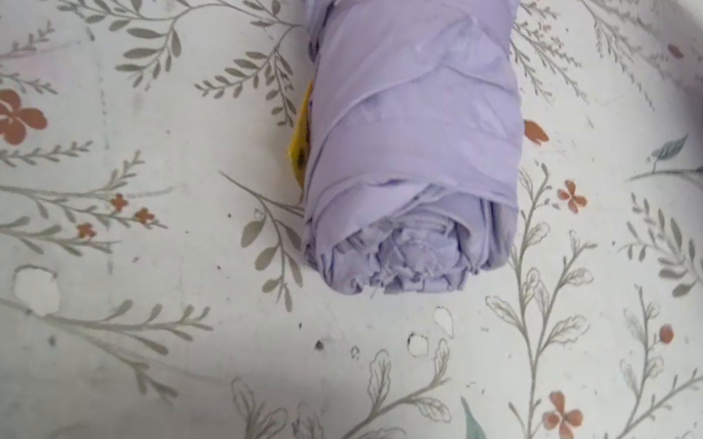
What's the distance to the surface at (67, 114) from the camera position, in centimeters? 13.5
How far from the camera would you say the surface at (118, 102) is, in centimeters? 14.0
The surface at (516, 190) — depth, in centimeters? 12.1
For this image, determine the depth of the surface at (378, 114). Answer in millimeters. 118
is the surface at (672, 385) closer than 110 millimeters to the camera Nope
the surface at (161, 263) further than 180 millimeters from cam Nope
